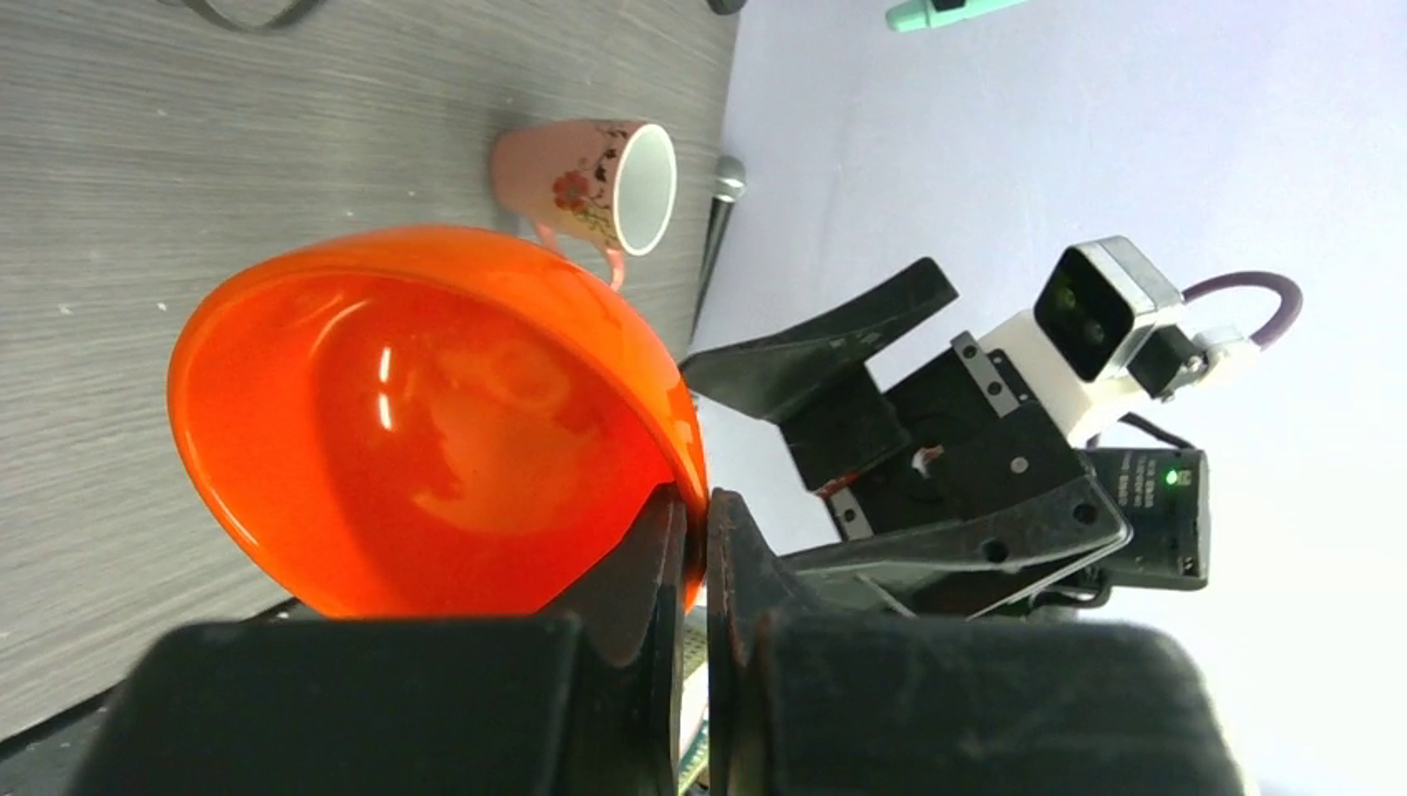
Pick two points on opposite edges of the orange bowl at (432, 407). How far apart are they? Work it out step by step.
Actual span ≈ 10.2 cm
Edge pixels: (188, 471), (680, 379)
Span in the image = sqrt((680 - 188)^2 + (471 - 379)^2) = 501 px
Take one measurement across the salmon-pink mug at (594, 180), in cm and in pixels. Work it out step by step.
Actual span ≈ 11.4 cm
Edge pixels: (517, 130), (666, 227)
Span in the image = sqrt((666 - 517)^2 + (227 - 130)^2) = 178 px
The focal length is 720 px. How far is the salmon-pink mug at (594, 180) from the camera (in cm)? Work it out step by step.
Distance = focal length * actual span / span in the image = 720 * 11.4 / 178 = 46.1 cm
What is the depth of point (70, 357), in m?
0.275
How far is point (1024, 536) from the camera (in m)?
0.239
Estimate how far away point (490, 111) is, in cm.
45.5
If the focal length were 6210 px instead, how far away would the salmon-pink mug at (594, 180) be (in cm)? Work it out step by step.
Distance = focal length * actual span / span in the image = 6210 * 11.4 / 178 = 397.7 cm
